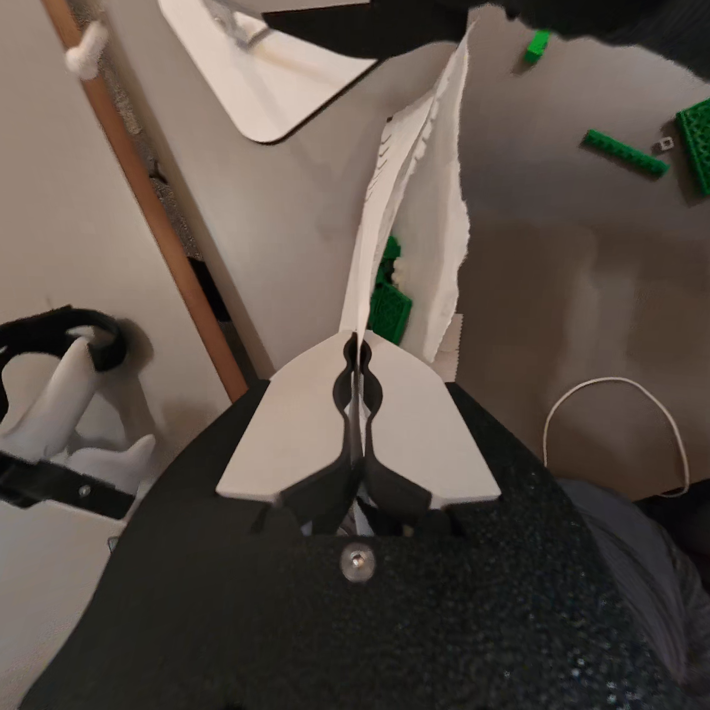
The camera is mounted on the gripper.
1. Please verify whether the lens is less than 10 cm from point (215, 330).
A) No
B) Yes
A
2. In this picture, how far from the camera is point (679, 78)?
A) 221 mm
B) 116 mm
A
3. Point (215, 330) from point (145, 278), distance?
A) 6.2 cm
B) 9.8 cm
A
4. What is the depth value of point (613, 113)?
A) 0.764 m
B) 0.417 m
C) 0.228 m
C
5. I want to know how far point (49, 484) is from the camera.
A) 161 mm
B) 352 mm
A
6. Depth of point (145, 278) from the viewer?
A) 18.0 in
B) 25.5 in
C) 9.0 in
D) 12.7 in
C
